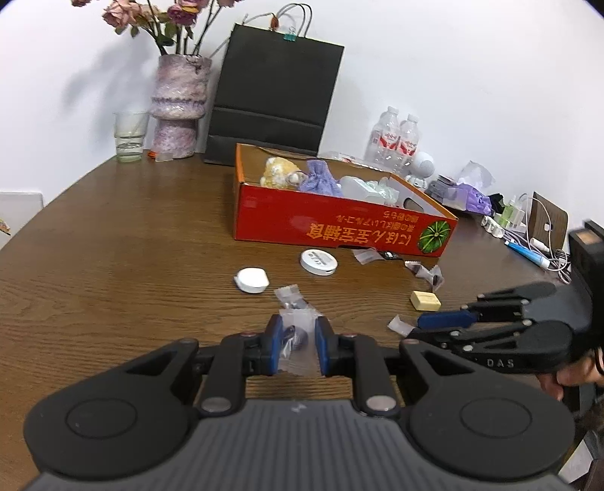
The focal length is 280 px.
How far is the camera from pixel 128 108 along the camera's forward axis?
0.57 metres

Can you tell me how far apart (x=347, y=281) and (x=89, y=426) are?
0.29 meters

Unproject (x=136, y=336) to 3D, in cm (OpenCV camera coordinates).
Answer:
(-12.4, 6.3, 18.1)

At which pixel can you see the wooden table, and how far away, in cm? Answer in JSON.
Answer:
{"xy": [113, 264], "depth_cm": 23.9}

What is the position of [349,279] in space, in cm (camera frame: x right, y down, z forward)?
(5.6, 3.0, 31.4)

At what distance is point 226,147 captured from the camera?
577 mm

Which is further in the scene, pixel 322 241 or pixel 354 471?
pixel 322 241

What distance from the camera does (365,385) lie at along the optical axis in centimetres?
6.8

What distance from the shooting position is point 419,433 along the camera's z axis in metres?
0.05

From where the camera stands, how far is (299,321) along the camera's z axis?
0.14 metres

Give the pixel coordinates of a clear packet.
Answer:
[296,346]

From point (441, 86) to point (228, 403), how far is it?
0.95 m

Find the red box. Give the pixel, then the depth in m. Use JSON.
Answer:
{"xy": [340, 223], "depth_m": 0.347}

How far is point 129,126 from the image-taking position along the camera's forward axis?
18.63 inches

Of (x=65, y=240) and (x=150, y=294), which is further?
(x=65, y=240)

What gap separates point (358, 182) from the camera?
1.407ft

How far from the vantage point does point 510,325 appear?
0.551ft

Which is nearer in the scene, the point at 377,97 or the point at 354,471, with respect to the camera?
the point at 354,471

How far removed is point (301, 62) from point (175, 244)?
0.49 m

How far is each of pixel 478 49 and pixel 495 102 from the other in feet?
0.68
